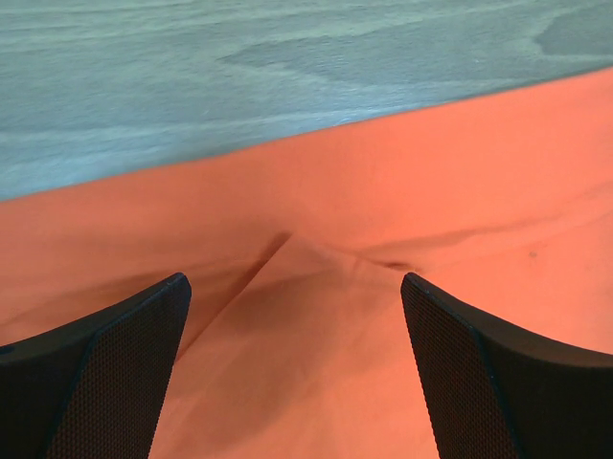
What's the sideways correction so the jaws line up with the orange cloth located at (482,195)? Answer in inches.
right by 4.3 inches

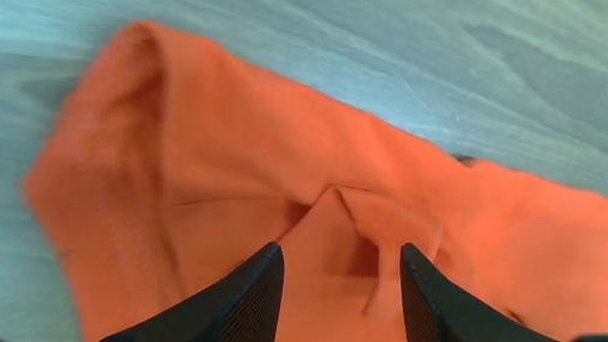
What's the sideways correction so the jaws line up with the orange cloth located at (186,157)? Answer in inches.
left by 2.1 inches

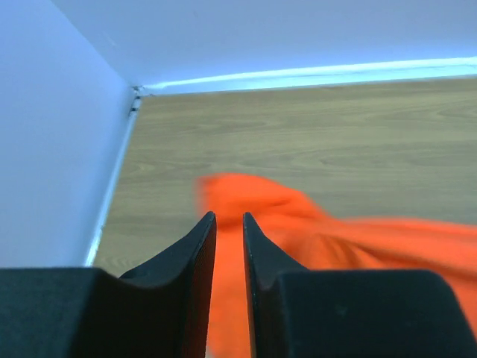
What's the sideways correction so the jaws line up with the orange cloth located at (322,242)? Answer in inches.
right by 4.5 inches

